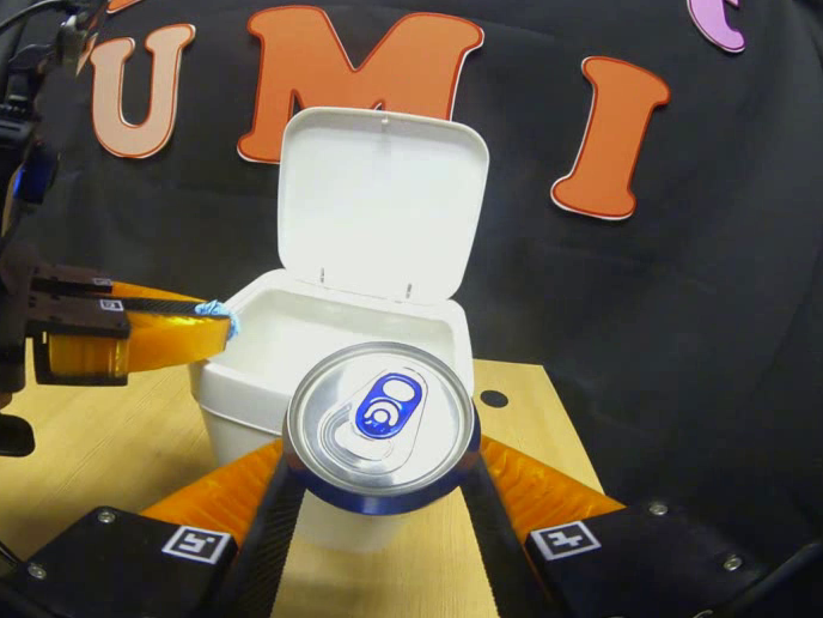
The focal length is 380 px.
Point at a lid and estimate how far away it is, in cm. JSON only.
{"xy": [385, 171], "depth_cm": 32.3}
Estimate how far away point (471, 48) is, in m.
0.413
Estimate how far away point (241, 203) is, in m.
0.593
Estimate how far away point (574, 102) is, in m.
0.434
